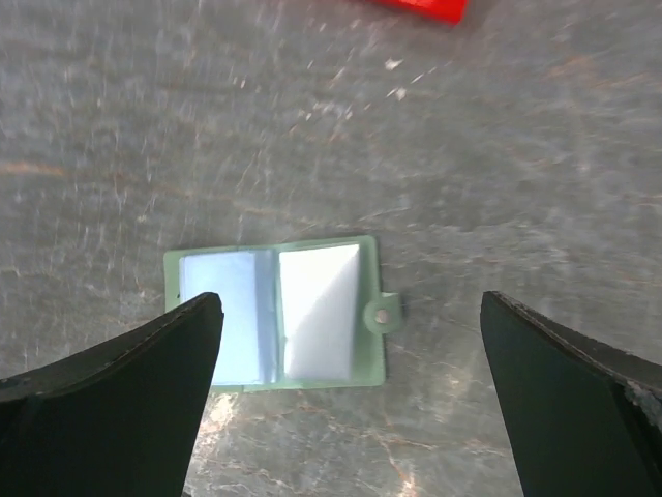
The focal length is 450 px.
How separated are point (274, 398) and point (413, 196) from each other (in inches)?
6.92

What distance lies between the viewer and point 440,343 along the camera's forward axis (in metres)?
0.307

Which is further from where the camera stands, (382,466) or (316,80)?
(316,80)

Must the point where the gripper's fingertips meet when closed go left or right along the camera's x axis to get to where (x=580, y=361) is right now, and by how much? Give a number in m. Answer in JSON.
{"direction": "right", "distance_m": 0.042}

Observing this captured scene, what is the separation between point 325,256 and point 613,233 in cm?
20.2

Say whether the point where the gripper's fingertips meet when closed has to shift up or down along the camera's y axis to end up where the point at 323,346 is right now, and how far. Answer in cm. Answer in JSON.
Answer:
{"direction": "down", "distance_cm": 4.9}

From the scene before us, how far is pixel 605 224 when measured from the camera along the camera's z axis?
30.1cm

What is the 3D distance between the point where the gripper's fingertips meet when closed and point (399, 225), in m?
0.182

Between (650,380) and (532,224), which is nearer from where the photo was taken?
(650,380)

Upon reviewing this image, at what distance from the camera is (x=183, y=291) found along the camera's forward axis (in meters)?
0.330

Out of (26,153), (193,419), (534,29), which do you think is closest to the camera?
(193,419)

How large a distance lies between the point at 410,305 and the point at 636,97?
22.3 cm

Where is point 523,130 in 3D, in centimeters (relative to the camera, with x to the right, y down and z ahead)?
(14.1, -8.6, 31.9)

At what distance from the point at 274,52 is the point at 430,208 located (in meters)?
0.176

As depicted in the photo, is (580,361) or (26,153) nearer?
(580,361)

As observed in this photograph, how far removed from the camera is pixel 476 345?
30.4cm

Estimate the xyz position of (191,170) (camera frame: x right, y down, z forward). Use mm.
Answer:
(-107, -61, 353)

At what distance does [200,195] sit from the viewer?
1.145 ft

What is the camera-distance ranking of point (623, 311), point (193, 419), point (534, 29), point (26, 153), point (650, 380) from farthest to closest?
1. point (26, 153)
2. point (534, 29)
3. point (623, 311)
4. point (193, 419)
5. point (650, 380)

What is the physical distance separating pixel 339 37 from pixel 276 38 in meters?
0.051

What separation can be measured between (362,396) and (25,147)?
33.6 cm

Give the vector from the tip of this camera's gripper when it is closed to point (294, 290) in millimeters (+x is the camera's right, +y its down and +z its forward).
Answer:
(-32, 12, 169)

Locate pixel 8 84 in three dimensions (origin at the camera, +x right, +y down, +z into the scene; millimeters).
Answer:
(-271, -138, 388)

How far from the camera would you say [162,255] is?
1.138 feet

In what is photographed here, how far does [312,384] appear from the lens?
310 mm

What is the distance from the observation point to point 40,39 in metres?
0.390

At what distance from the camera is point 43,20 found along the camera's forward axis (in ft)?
1.286
